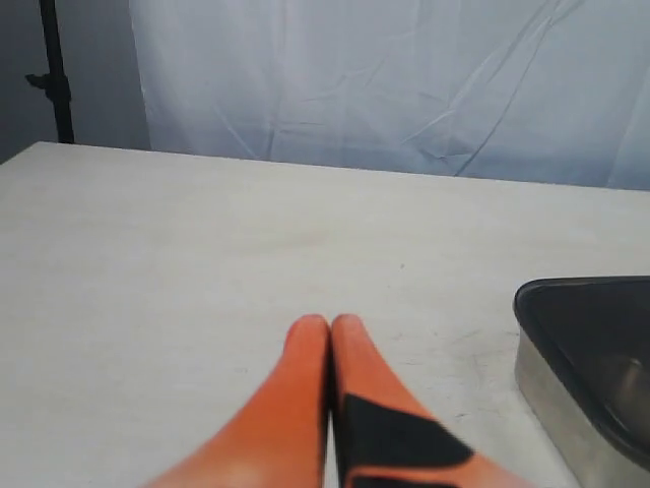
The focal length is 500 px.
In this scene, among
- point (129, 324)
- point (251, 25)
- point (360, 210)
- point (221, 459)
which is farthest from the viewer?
point (251, 25)

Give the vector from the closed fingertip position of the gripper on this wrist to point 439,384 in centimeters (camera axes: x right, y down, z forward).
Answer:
(8.2, 8.5, 24.2)

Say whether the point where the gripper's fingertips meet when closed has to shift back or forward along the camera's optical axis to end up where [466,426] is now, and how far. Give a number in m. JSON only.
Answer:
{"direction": "forward", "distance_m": 0.212}

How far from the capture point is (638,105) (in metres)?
0.682

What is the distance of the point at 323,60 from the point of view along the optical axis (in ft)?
2.249

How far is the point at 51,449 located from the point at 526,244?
1.528 ft

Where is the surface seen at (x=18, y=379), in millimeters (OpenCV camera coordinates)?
(-208, 108, 344)

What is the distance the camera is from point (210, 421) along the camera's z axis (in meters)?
0.324

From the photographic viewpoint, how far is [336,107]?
2.353 ft

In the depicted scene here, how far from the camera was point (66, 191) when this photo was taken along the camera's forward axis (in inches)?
22.82

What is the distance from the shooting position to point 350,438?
71mm

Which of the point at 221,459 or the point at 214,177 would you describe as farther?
the point at 214,177

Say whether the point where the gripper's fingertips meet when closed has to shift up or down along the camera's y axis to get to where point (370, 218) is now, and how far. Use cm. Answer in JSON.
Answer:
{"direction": "up", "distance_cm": 3.6}

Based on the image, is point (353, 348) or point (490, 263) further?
point (490, 263)

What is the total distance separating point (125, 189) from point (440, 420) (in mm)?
437

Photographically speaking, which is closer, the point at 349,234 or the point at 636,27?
the point at 349,234

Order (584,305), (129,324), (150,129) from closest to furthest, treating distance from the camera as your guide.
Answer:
(584,305)
(129,324)
(150,129)

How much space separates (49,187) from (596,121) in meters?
0.712

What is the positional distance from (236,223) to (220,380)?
0.218 metres

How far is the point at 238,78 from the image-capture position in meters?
0.714

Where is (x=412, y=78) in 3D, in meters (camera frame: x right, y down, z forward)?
(0.123, -0.196, 0.688)

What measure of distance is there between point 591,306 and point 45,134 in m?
0.826

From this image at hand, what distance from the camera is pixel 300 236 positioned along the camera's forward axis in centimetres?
52.5

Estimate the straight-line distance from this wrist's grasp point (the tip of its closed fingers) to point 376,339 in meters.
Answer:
0.288

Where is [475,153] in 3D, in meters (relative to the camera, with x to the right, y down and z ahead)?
(0.224, -0.101, 0.736)

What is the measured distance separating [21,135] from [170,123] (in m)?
0.290

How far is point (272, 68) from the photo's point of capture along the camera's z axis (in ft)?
2.298
